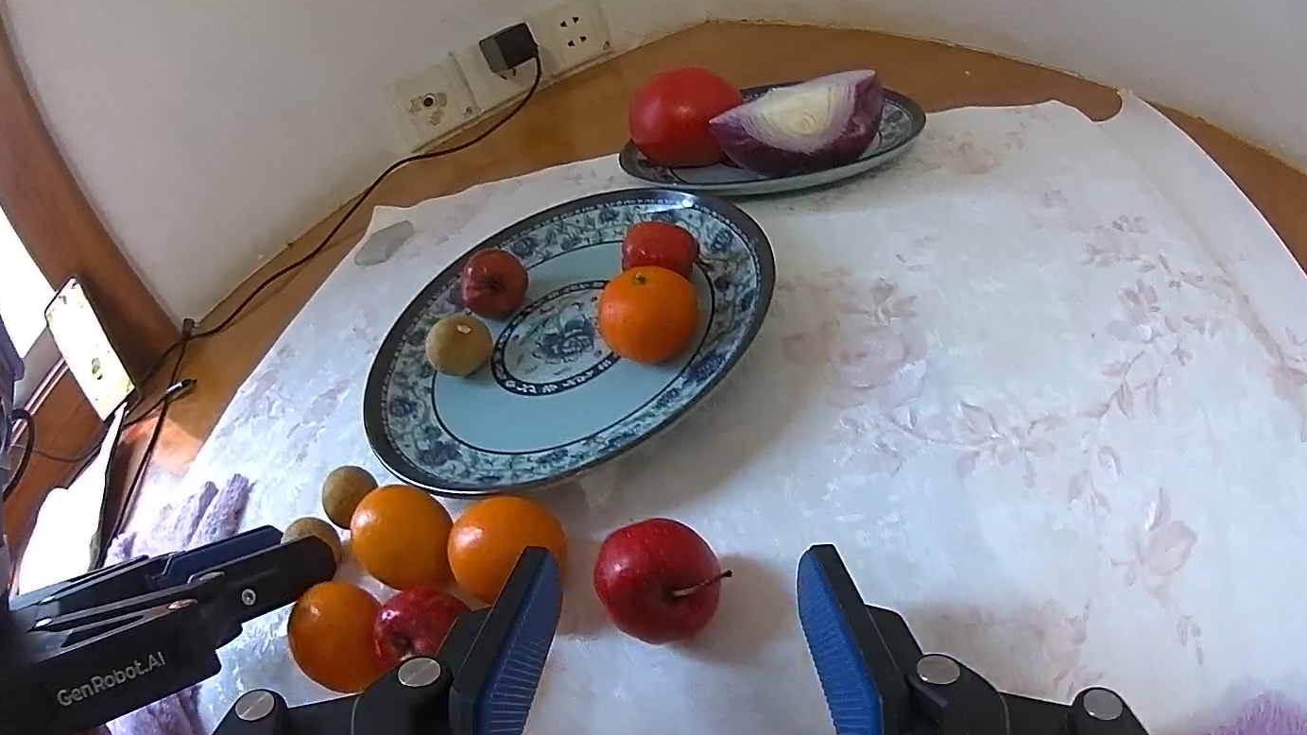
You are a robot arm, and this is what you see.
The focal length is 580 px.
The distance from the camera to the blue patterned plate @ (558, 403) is 205 millimetres.
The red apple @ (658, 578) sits 127 millimetres from the camera.
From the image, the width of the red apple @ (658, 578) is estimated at 28 millimetres.
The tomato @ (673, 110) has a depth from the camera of 280 millimetres.
